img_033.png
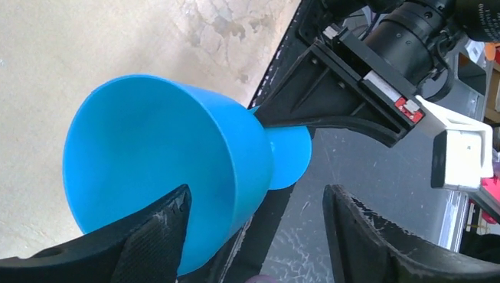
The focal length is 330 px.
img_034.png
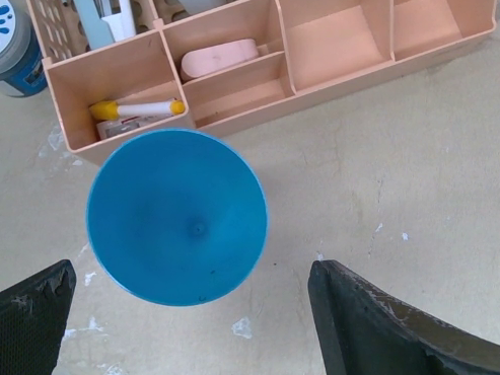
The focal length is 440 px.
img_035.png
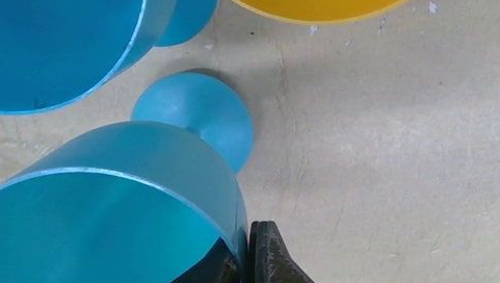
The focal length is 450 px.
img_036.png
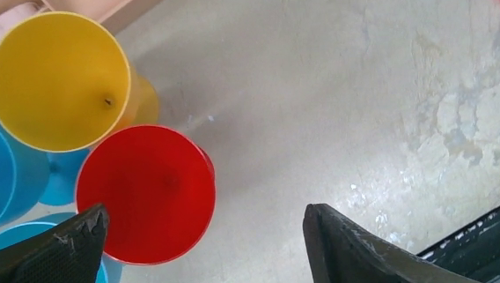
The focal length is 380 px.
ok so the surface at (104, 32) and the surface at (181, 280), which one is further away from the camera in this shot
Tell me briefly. The surface at (181, 280), by depth.
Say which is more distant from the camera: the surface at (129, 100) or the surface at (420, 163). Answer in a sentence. I think the surface at (420, 163).
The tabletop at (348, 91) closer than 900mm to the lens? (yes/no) yes
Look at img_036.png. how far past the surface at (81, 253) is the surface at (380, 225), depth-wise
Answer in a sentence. The surface at (380, 225) is 285mm farther back.
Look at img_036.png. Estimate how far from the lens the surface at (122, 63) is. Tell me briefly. Somewhere near 267mm.
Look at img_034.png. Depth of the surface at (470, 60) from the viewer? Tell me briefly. Depth: 384mm.
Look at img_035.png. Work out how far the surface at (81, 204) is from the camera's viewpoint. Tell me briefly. 168mm or so.
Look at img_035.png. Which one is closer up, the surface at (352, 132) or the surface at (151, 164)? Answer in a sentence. It looks like the surface at (151, 164) is nearer.
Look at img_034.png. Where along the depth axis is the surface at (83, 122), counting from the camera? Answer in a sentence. The surface at (83, 122) sits about 329mm away.
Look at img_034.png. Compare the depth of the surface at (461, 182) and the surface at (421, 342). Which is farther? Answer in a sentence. The surface at (461, 182) is farther.
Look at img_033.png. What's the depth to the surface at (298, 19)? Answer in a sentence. It's 504mm away.
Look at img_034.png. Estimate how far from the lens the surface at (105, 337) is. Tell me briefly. Close to 349mm.
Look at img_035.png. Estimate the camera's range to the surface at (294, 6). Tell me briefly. Roughly 119mm.
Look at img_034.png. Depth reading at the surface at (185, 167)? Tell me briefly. 243mm or so.
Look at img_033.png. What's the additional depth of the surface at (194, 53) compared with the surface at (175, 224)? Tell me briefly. by 295mm
